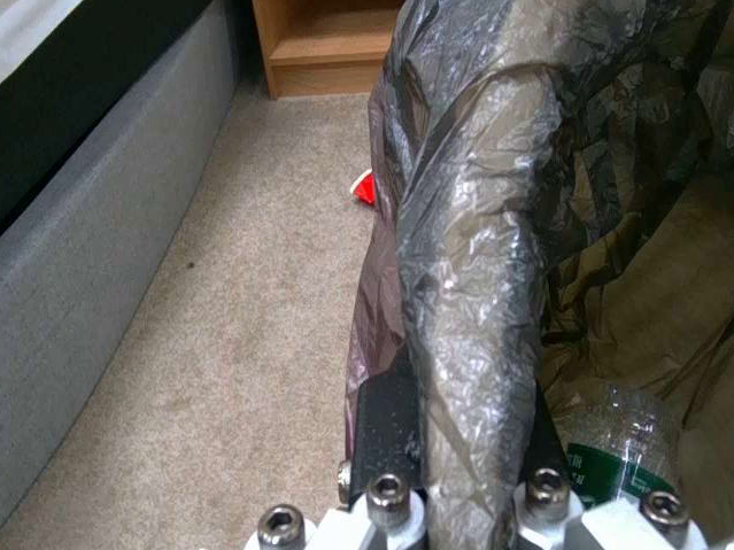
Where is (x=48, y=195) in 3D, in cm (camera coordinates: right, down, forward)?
(-36.5, -6.7, 66.1)

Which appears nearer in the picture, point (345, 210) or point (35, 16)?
point (35, 16)

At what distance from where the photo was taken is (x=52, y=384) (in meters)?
0.644

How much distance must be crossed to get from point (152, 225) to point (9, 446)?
290mm

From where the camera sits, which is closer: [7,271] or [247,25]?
[7,271]

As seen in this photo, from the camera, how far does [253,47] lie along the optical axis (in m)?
1.163

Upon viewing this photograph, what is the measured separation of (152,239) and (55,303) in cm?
17.9

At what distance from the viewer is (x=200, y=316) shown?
2.512 ft

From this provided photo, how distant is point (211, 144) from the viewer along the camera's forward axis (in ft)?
3.275

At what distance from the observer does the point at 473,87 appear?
123 millimetres

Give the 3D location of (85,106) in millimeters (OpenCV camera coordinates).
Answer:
(-350, -157, 721)

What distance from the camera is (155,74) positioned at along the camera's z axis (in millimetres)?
831

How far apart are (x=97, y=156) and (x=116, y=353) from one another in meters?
0.189

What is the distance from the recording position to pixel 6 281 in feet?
1.945

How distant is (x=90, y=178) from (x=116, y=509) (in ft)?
0.983

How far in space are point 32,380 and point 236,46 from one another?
0.597 meters

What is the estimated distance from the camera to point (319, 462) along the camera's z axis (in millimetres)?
597

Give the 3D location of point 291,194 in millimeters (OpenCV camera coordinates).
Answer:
(-120, -94, 908)

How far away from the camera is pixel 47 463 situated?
2.119 ft

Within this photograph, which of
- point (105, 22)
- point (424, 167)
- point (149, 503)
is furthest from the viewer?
point (105, 22)

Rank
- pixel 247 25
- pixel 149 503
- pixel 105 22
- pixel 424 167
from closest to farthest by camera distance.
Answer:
pixel 424 167
pixel 149 503
pixel 105 22
pixel 247 25

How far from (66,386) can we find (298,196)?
15.34 inches

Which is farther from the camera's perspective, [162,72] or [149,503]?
[162,72]
